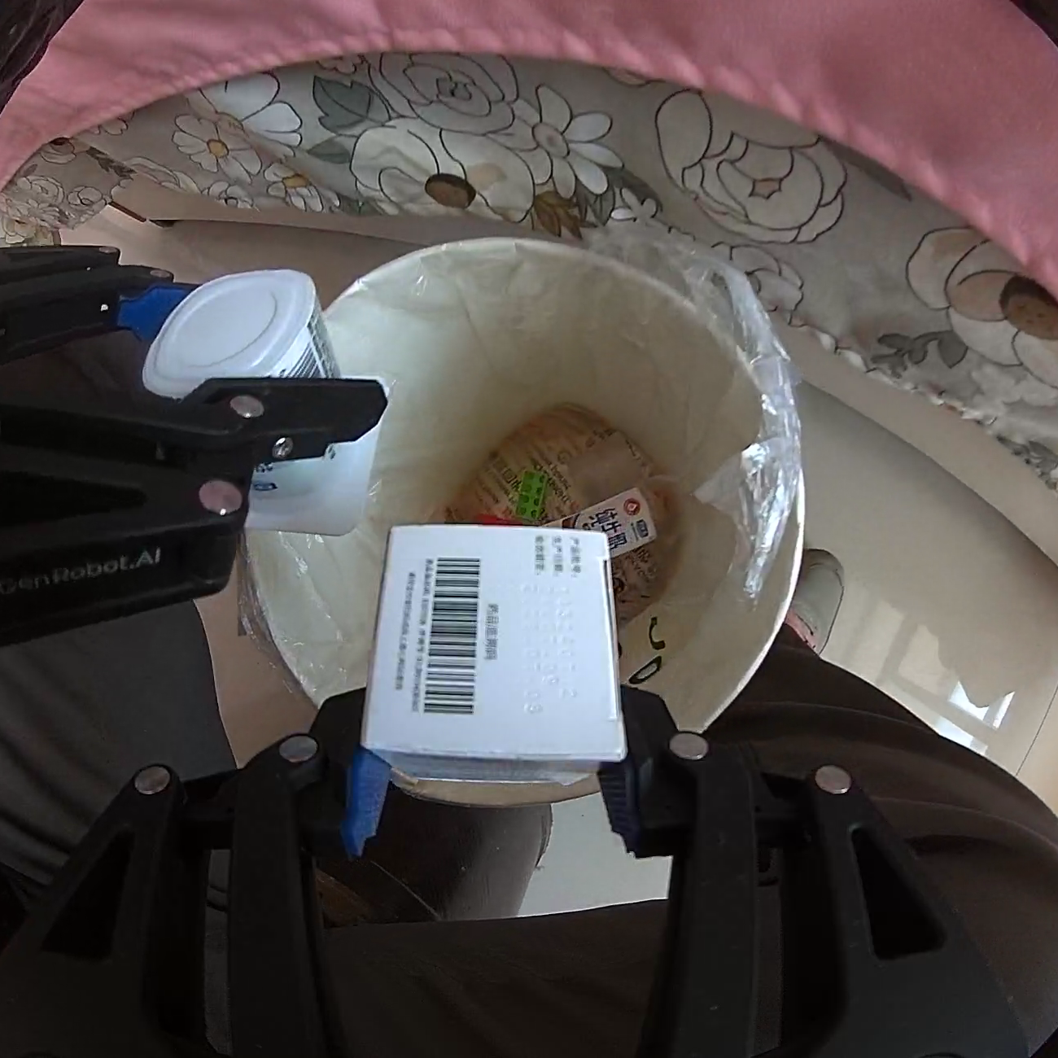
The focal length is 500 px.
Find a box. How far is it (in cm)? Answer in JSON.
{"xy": [494, 666], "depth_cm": 8.0}
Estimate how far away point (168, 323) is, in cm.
10.4
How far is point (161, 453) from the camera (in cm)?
7.2
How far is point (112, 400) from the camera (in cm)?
6.4
